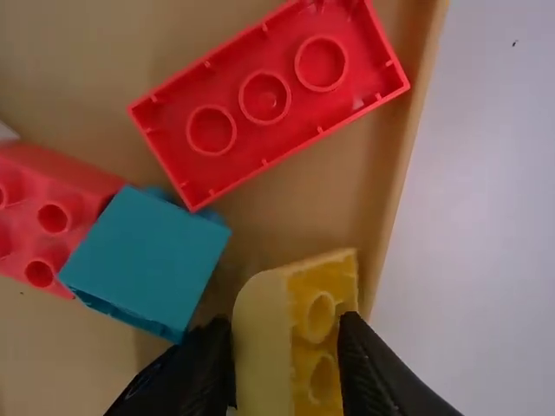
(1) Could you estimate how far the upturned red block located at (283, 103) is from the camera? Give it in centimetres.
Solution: 8.8 centimetres
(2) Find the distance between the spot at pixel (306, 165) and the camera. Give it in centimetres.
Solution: 10.1 centimetres
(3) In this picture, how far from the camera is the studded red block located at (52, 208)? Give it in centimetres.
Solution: 8.6 centimetres
